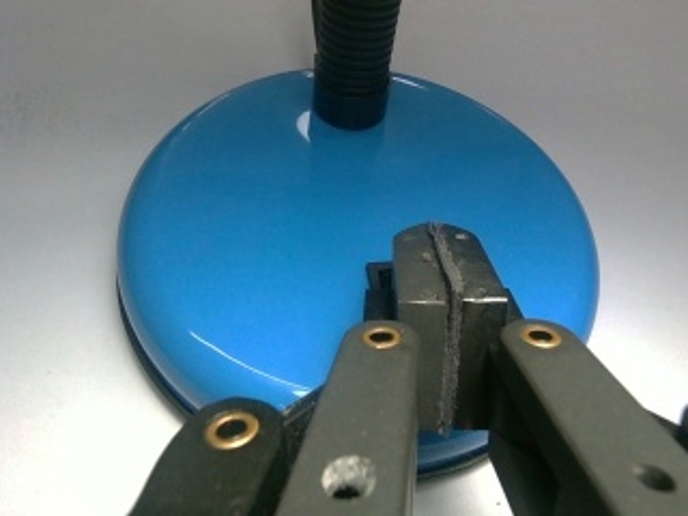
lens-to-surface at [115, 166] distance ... 16.5 centimetres
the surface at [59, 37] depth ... 20.6 centimetres
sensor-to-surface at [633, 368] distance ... 13.3 centimetres
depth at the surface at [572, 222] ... 13.3 centimetres
